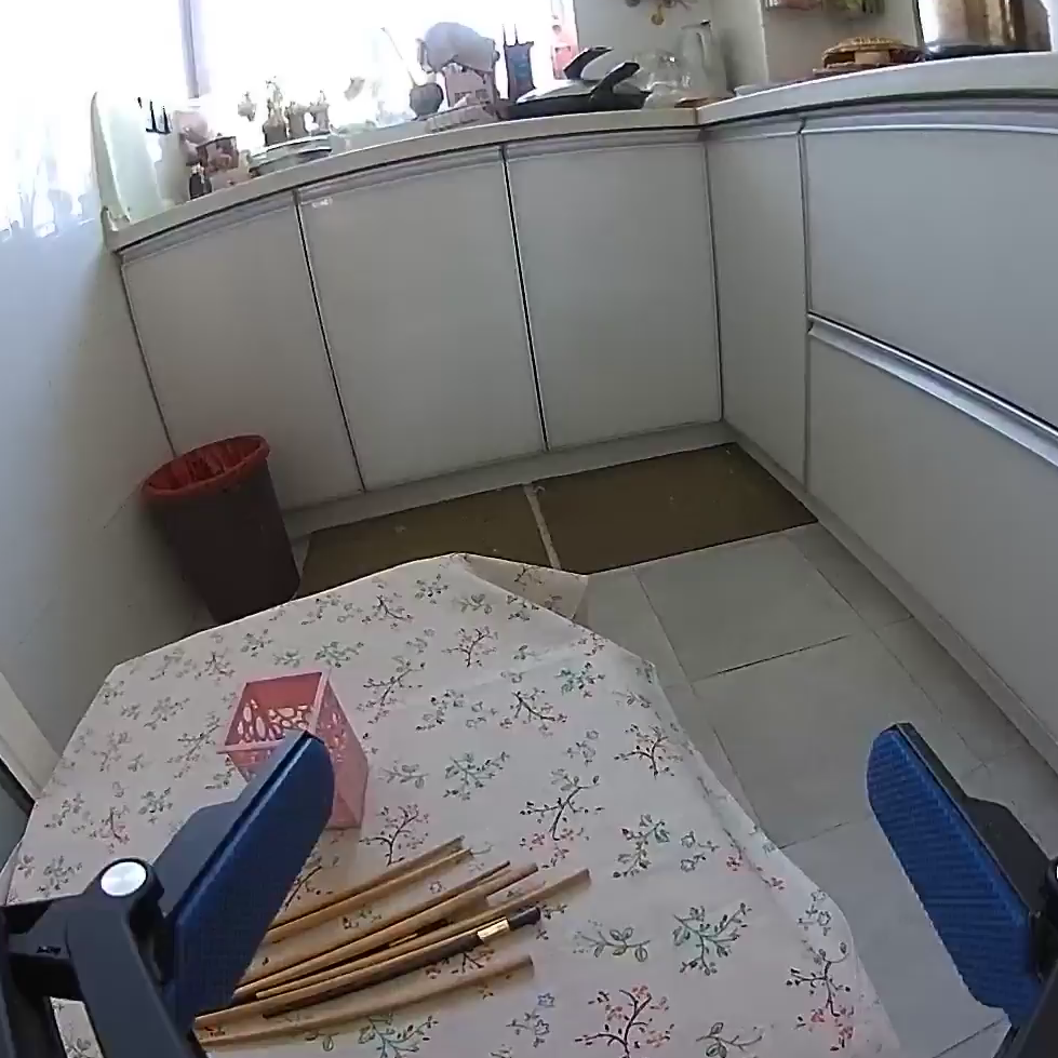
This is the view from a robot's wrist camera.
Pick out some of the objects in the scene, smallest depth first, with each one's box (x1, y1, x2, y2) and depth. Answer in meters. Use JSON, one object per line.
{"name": "wooden chopstick", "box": [199, 955, 533, 1050], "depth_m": 0.325}
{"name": "wooden chopstick", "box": [238, 863, 537, 997], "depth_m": 0.335}
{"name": "wooden chopstick", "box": [195, 907, 541, 1029], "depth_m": 0.348}
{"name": "wooden chopstick", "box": [265, 838, 470, 942], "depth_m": 0.367}
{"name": "brown trash can", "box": [142, 436, 300, 624], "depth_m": 1.000}
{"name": "black frying pan", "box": [511, 48, 646, 118], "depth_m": 1.109}
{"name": "brown floor mat", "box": [536, 444, 814, 573], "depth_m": 1.309}
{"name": "brown floor mat", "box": [300, 487, 548, 593], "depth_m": 1.330}

